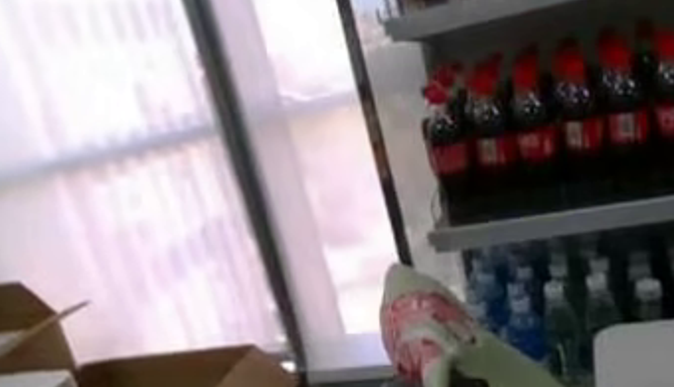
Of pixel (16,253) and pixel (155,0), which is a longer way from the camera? pixel (16,253)
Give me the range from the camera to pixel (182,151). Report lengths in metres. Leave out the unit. 2.02
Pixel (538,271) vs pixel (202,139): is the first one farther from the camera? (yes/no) no
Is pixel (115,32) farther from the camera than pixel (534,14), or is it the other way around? pixel (115,32)
